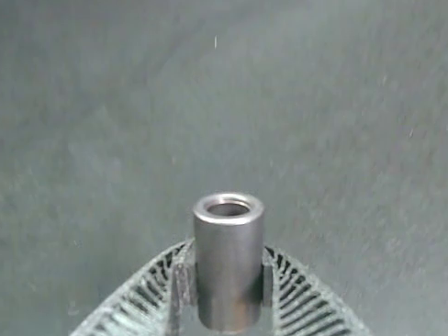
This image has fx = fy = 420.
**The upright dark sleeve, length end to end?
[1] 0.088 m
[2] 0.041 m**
2

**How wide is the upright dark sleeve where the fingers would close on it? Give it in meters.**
0.018 m

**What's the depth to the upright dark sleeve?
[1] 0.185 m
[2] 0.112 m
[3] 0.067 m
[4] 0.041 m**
2

